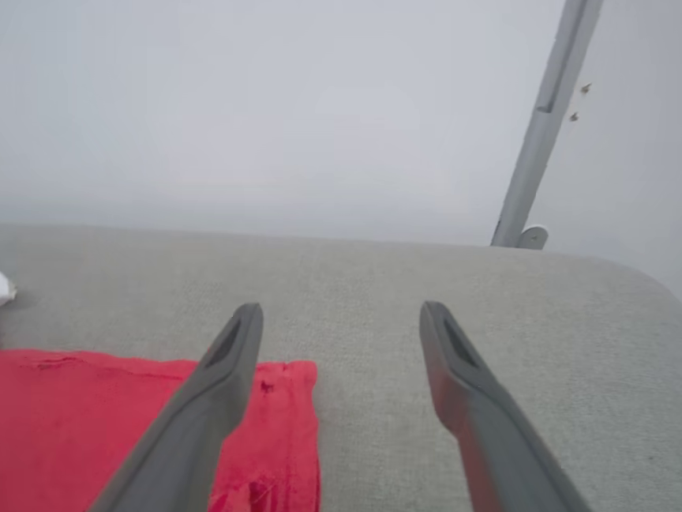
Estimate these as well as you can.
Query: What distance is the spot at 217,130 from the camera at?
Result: Close to 53.9 cm.
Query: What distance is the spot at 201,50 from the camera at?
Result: Close to 47.5 cm.
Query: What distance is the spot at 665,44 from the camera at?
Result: Close to 51.9 cm.
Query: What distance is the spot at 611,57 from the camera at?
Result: Close to 53.2 cm.
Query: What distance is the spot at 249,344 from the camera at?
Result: Close to 9.7 cm.
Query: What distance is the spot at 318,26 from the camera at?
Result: Close to 45.6 cm.
